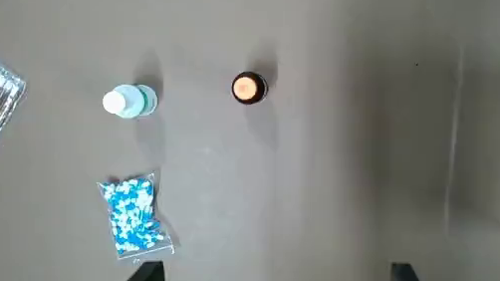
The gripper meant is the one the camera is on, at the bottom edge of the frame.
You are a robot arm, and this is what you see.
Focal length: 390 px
* **move to the orange cap at (248, 89) in tool frame (m):** 0.064 left; 0.077 up; 0.351 forward
* **the small white bottle at (130, 103) left/right from fingers (m):** 0.223 left
* **forward distance from fingertips along the gripper's axis to the small white bottle at (130, 103) (m):** 0.363
* **the small white bottle at (130, 103) vertical alignment error from the gripper axis, hand camera (m):** 0.059 up
